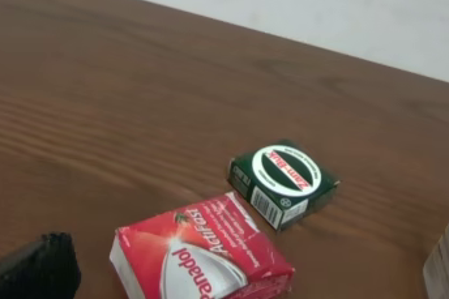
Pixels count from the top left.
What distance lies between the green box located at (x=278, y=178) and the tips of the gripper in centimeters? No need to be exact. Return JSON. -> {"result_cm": 23}
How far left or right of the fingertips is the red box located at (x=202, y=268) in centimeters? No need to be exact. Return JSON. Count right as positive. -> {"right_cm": -4}
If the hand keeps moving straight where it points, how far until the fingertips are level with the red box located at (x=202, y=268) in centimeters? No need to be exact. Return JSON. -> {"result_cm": 10}
